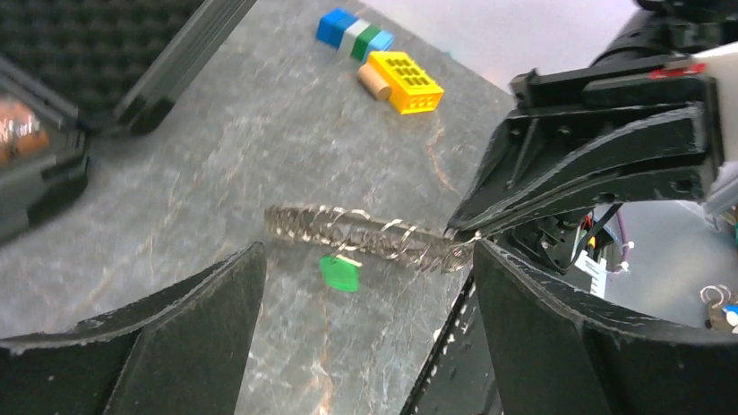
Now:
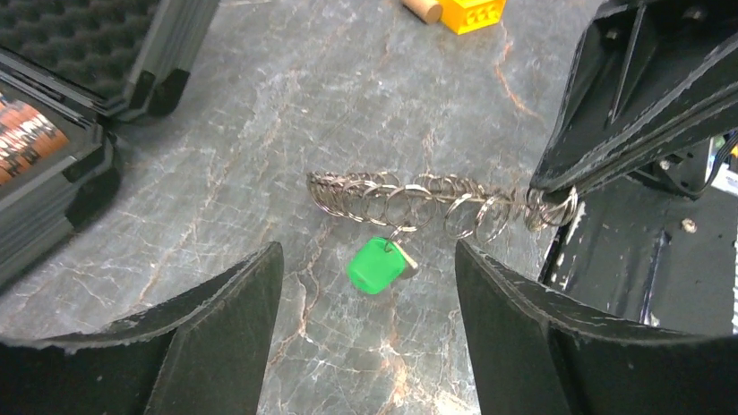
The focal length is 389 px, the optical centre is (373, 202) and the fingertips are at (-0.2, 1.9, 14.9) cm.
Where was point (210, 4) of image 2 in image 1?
[213, 45]
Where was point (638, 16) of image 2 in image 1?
[532, 123]
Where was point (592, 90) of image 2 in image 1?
[498, 167]
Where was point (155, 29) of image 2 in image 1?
[162, 59]
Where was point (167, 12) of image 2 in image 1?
[178, 45]
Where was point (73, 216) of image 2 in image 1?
[34, 213]
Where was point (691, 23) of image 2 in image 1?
[561, 135]
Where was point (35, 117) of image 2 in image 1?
[23, 116]
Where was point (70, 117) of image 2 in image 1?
[52, 122]
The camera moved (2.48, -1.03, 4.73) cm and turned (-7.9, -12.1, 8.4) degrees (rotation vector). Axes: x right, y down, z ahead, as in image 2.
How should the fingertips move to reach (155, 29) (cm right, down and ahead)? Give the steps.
Same point in image 1: (162, 59)
Lens distortion: small
Corrected for the turn = (162, 59) rotated by (7.9, 12.1, -8.4) degrees = (229, 37)
Parallax in x = 229 - 155 = 74 px
Pixels from centre = 229 - 373 = -144 px
Depth = (focal length × move right - pixels from centre × move ahead) / parallax = (389 × 2.48 - (-144) × 4.73) / 74 = (964.72 - (-681.12)) / 74 = 1645.84 / 74 = 22.2 cm
Right of the camera ≈ -12.6 cm
Down from the camera ≈ -10.1 cm
Offset = (right, down, depth) - fingertips = (-12.6, -10.1, 22.2) - (-0.2, 1.9, 14.9) = (-12.4, -12.0, 7.3) cm
Between the fingers? no
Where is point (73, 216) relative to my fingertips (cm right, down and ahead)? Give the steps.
Same point in image 1: (34, 213)
Lens distortion: small
Corrected for the turn = (34, 213) rotated by (7.9, 12.1, -8.4) degrees = (159, 199)
Parallax in x = 159 - 73 = 86 px
Pixels from centre = 159 - 373 = -214 px
Depth = (focal length × move right - pixels from centre × move ahead) / parallax = (389 × 2.48 - (-214) × 4.73) / 86 = (964.72 - (-1012.22)) / 86 = 1976.94 / 86 = 23.0 cm
Right of the camera ≈ -17.9 cm
Down from the camera ≈ 0.9 cm
Offset = (right, down, depth) - fingertips = (-17.9, 0.9, 23.0) - (-0.2, 1.9, 14.9) = (-17.7, -1.0, 8.1) cm
Between the fingers? no
